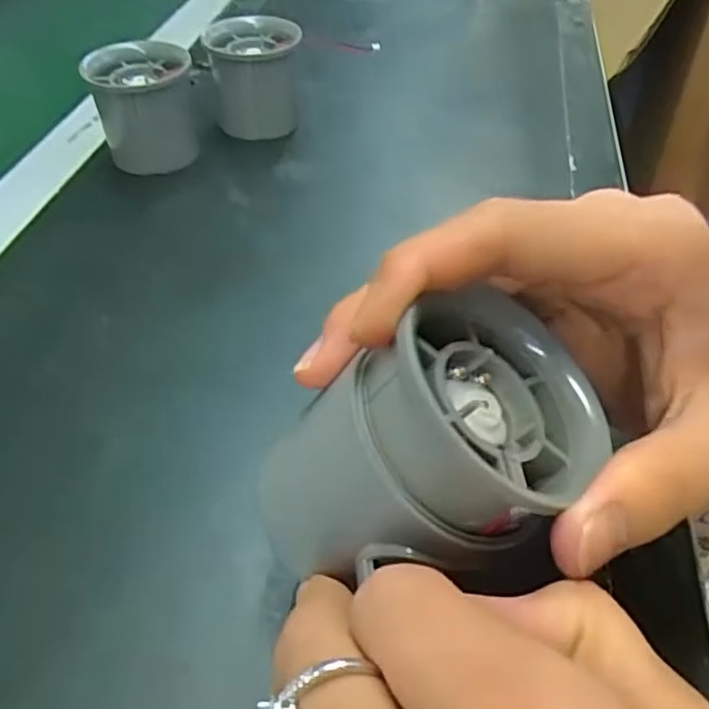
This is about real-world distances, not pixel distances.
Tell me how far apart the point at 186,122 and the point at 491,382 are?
0.892 feet

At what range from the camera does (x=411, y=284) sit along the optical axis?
0.433 feet

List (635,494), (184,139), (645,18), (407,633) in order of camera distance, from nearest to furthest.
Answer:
(407,633), (635,494), (184,139), (645,18)

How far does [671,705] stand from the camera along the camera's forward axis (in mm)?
105

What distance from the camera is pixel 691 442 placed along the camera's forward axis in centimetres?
13.3

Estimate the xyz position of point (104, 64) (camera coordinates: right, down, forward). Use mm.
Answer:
(-133, -155, 350)

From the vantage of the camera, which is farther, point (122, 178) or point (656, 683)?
point (122, 178)

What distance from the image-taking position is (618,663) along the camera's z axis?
11.0cm

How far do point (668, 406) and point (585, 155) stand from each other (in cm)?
27.0

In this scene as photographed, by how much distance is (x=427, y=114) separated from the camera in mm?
413

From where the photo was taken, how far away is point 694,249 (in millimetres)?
136

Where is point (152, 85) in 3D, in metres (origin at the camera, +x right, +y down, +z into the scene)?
(-0.101, -0.134, 0.327)

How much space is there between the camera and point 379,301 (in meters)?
0.13

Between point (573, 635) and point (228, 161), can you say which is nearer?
point (573, 635)

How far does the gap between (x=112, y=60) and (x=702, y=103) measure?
0.38 meters

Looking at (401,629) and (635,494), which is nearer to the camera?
(401,629)

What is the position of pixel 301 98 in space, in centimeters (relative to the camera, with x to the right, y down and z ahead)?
(-3.3, -16.1, 41.2)

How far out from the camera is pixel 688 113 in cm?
45.9

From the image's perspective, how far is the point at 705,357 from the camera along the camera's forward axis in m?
0.14

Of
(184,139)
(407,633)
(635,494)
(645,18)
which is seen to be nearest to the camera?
(407,633)

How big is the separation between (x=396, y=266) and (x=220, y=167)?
0.26 meters

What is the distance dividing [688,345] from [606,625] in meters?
0.06

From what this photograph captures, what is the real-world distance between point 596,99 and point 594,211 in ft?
1.09
